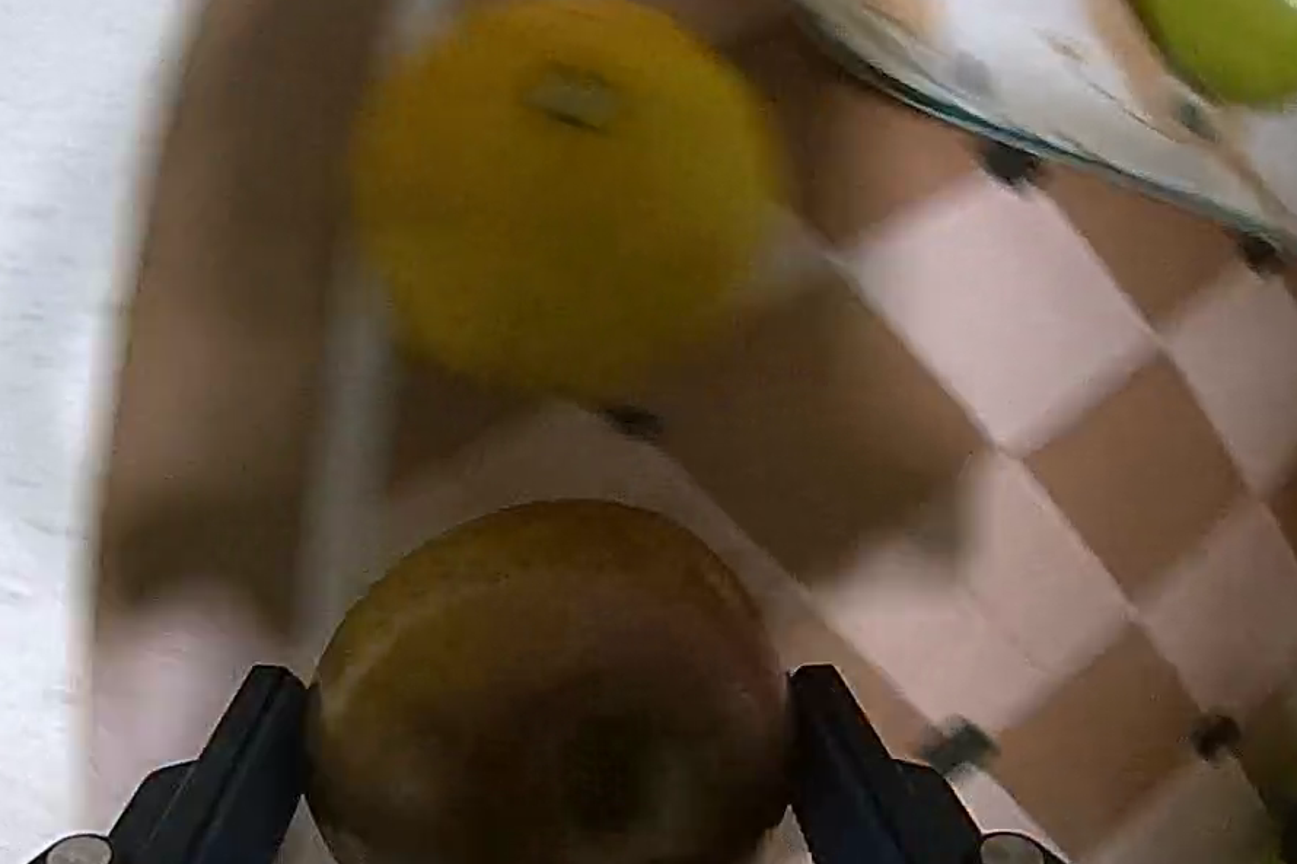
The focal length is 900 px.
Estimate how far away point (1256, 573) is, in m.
0.166
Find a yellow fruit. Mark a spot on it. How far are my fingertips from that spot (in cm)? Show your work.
Where the fingertips would meet: pixel (536, 675), depth ≈ 13.1 cm
Yellow fruit: pixel (569, 179), depth ≈ 9.6 cm
Forward = object depth - fingertip depth = 9.6 - 13.1 = -3.5 cm
Right of the fingertips ≈ 0.4 cm
Down from the fingertips ≈ -6.4 cm
Straight-line distance = sqrt(forward^2 + right^2 + down^2) = sqrt((-3.5)^2 + 0.4^2 + (-6.4)^2) = 7.3 cm
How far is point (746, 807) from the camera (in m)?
0.094
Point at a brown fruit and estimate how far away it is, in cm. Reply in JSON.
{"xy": [551, 719], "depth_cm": 9.0}
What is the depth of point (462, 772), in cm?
8.8
